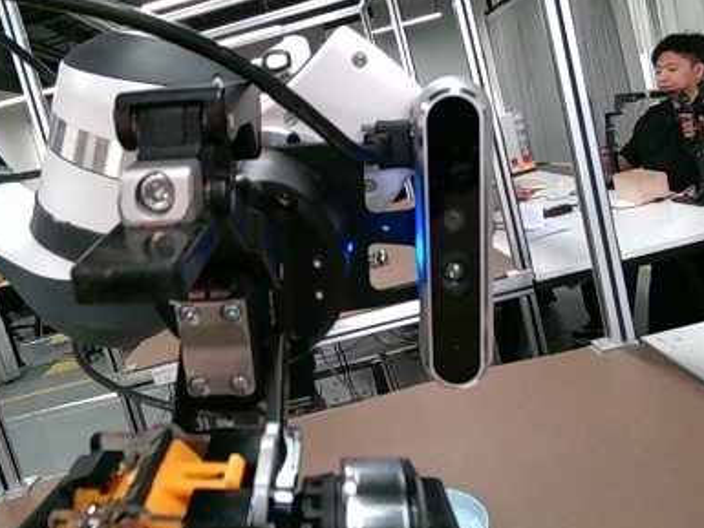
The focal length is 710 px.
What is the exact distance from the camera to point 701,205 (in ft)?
7.660

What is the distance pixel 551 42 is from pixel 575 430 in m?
0.632

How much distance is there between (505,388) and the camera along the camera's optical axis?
1.235m

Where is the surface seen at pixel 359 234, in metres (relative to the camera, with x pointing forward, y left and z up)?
(0.249, -0.002, 0.010)

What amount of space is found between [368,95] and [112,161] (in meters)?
0.097

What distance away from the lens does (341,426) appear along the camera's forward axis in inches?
48.46

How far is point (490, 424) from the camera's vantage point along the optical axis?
1113 mm

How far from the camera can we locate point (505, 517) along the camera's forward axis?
2.814 ft

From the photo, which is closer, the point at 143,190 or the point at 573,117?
the point at 143,190

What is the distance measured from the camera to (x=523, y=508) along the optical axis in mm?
871

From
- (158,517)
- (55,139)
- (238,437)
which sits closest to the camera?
(158,517)

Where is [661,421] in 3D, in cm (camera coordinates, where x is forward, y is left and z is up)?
(100.3, -42.3, -21.6)

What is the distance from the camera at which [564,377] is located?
1223mm

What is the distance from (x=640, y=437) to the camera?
0.970 meters

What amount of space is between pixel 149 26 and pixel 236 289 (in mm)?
89

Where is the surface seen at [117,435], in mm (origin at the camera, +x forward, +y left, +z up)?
(148, 50, -37)

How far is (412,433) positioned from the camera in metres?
1.137

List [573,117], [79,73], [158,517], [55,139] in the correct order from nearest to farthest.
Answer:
[158,517] < [79,73] < [55,139] < [573,117]

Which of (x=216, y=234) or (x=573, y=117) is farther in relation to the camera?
(x=573, y=117)

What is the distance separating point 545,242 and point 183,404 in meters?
2.196

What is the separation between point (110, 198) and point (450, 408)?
1.012 m

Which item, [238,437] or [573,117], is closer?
[238,437]

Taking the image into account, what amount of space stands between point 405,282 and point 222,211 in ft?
0.374
